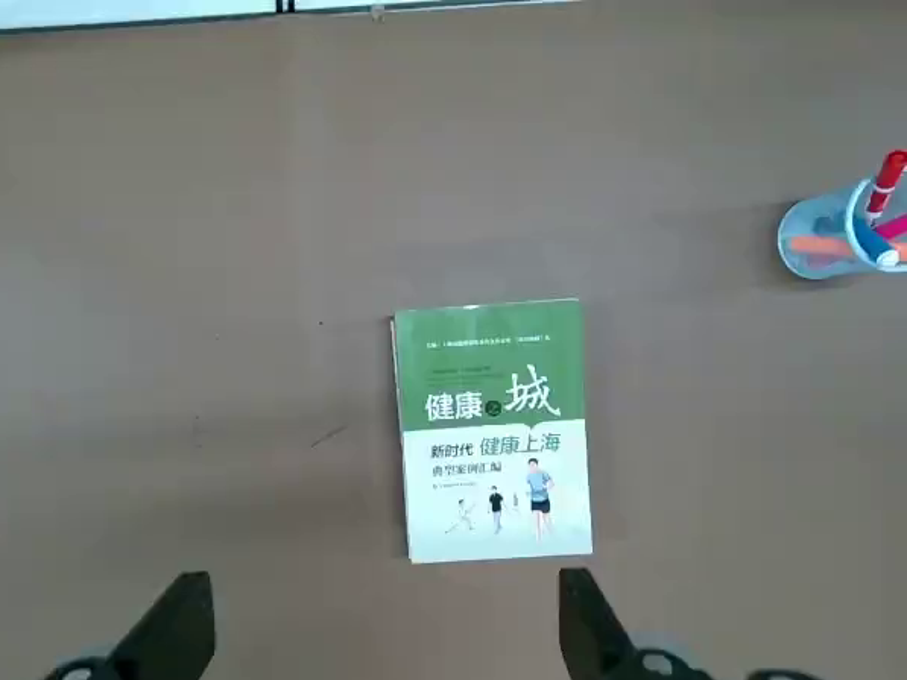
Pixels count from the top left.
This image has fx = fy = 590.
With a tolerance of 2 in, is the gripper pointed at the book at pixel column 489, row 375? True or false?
false
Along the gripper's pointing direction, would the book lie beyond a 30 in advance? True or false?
false
